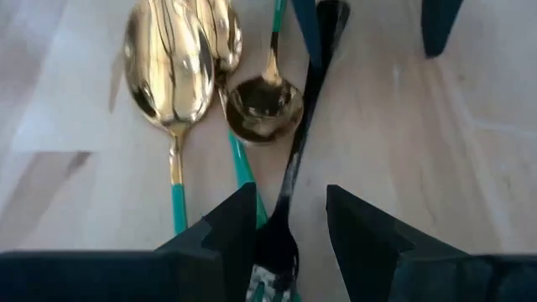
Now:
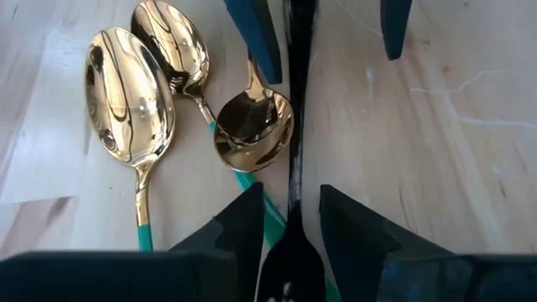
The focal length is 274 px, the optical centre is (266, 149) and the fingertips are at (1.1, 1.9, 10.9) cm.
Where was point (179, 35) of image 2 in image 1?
[218, 15]
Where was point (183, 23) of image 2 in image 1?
[224, 0]
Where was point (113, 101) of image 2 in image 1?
[156, 54]
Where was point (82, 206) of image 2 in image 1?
[105, 163]
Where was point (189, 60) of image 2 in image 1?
[223, 45]
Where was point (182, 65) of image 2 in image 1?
[217, 50]
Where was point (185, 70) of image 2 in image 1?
[219, 55]
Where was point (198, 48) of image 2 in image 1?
[235, 28]
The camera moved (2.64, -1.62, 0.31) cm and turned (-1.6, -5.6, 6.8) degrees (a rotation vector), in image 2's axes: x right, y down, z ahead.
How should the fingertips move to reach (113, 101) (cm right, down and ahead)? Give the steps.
In image 1: (156, 54)
Lens distortion: small
With the camera's turn undone = (156, 54) rotated by (1.6, 5.6, -6.8) degrees = (175, 61)
Parallax in x = 175 - 113 = 62 px
Pixels from centre = 175 - 266 = -91 px
Depth = (focal length × move right - pixels from centre × move ahead) / parallax = (274 × 2.64 - (-91) × 0.31) / 62 = (723.36 - (-28.21)) / 62 = 751.57 / 62 = 12.1 cm
Right of the camera = (x - centre x) × depth / focal length = (113 - 266) × 12.1 / 274 = -6.8 cm
Down from the camera = (y - centre y) × depth / focal length = (101 - 149) × 12.1 / 274 = -2.1 cm
From the fingertips = (right, down, depth) - fingertips = (-6.8, -2.1, 12.1) - (1.1, 1.9, 10.9) = (-7.9, -4.0, 1.2) cm
Between the fingers? no
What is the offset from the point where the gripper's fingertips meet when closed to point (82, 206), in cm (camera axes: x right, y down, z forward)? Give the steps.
In image 1: (105, 163)
Lens distortion: small
With the camera's turn undone = (105, 163) rotated by (1.6, 5.6, -6.8) degrees = (142, 171)
Parallax in x = 142 - 82 = 60 px
Pixels from centre = 142 - 266 = -124 px
Depth = (focal length × move right - pixels from centre × move ahead) / parallax = (274 × 2.64 - (-124) × 0.31) / 60 = (723.36 - (-38.44)) / 60 = 761.8 / 60 = 12.7 cm
Right of the camera = (x - centre x) × depth / focal length = (82 - 266) × 12.7 / 274 = -8.5 cm
Down from the camera = (y - centre y) × depth / focal length = (206 - 149) × 12.7 / 274 = 2.6 cm
From the fingertips = (right, down, depth) - fingertips = (-8.5, 2.6, 12.7) - (1.1, 1.9, 10.9) = (-9.6, 0.7, 1.8) cm
Between the fingers? no
